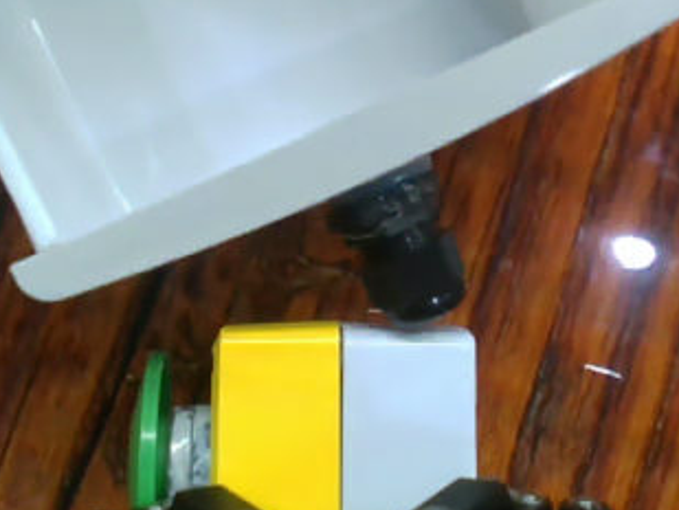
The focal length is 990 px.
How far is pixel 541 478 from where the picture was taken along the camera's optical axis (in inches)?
12.74

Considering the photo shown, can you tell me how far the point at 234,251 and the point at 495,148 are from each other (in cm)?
8.9

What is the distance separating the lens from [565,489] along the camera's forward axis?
0.325 metres

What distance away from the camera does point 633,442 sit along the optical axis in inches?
12.78

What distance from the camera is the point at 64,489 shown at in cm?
31.4

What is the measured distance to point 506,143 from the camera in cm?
31.3

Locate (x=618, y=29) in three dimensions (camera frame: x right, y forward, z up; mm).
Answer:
(62, 219, 50)

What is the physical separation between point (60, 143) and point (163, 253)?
73 millimetres

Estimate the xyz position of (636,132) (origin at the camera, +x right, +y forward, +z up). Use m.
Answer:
(0.095, 0.315, 0.039)

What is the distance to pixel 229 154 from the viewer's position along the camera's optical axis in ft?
0.998

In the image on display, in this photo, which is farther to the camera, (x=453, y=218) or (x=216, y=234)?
(x=453, y=218)

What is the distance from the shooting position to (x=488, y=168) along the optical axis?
1.027 feet

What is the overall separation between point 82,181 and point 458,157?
115 mm

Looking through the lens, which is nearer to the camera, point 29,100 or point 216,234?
point 216,234

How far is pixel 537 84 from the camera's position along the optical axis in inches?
8.62

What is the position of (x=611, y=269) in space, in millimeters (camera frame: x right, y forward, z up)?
(88, 319, -5)

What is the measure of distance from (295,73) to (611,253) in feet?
0.382

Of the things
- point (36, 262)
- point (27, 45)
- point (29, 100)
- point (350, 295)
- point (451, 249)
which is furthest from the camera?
point (350, 295)

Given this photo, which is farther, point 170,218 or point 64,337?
point 64,337

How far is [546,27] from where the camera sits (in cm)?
21.9

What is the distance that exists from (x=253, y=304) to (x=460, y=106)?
0.119 meters

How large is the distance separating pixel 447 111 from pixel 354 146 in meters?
0.022

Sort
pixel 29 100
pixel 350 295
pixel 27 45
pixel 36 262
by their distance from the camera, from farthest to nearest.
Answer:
pixel 350 295 > pixel 27 45 > pixel 29 100 > pixel 36 262
